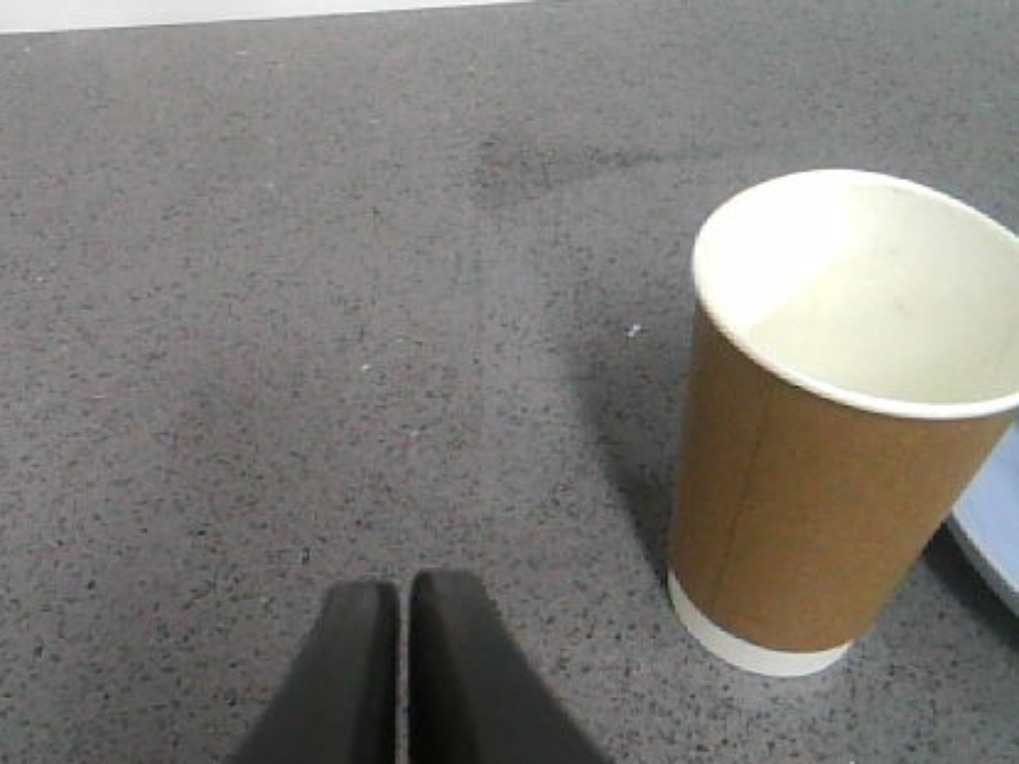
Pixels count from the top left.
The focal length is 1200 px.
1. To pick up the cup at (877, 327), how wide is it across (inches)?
3.1
